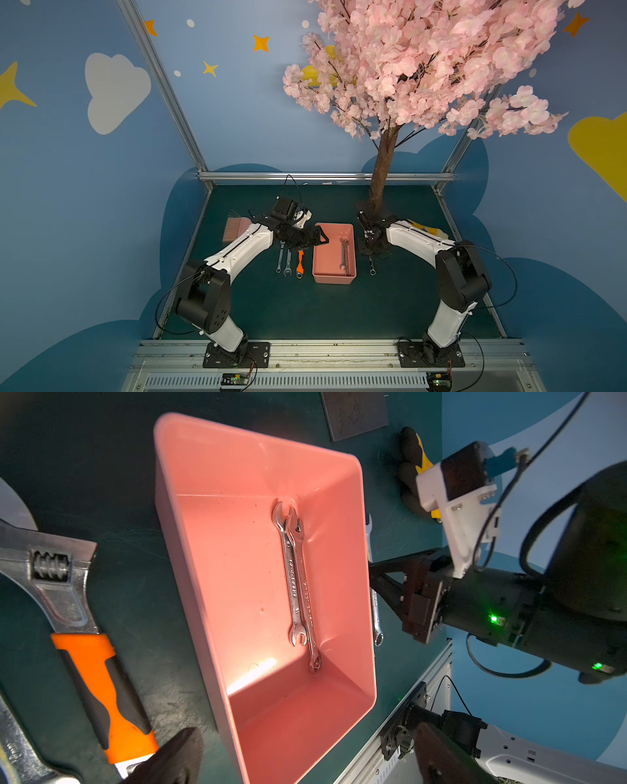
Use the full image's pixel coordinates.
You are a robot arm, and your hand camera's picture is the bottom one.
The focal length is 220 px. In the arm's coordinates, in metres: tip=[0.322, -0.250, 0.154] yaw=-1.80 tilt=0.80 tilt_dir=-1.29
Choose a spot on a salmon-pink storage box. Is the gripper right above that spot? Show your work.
Salmon-pink storage box: pixel (237, 562)
Going straight down, the gripper lands at: (207, 643)
Offset right in the image ≈ 0.030 m
Offset up in the image ≈ 0.069 m
Image right, in the arm's axes = (cos(yaw), sin(yaw)) = (cos(-1.80), sin(-1.80)) = (-0.227, -0.974)
Image up, in the arm's axes = (-sin(yaw), cos(yaw)) = (0.974, -0.227)
Move = offset right × image right + offset up × image up = 0.030 × (-0.227, -0.974) + 0.069 × (0.974, -0.227) = (0.060, -0.045) m
Target = tip + move = (0.322, -0.250) + (0.060, -0.045) = (0.382, -0.295) m
Length of the move = √(0.060² + (-0.045)²) = 0.075 m
Lined up (within 0.02 m)? 0.075 ≥ 0.02, so no
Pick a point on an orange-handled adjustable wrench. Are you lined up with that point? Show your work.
Orange-handled adjustable wrench: pixel (101, 689)
Going straight down, the gripper lands at: (207, 643)
Offset right in the image ≈ -0.071 m
Offset up in the image ≈ -0.012 m
Image right, in the arm's axes = (cos(yaw), sin(yaw)) = (cos(-1.80), sin(-1.80)) = (-0.227, -0.974)
Image up, in the arm's axes = (-sin(yaw), cos(yaw)) = (0.974, -0.227)
Move = offset right × image right + offset up × image up = -0.071 × (-0.227, -0.974) + (-0.012) × (0.974, -0.227) = (0.004, 0.072) m
Target = tip + move = (0.322, -0.250) + (0.004, 0.072) = (0.326, -0.178) m
Length of the move = √(0.004² + 0.072²) = 0.072 m
Lined up (within 0.02 m)? 0.072 ≥ 0.02, so no
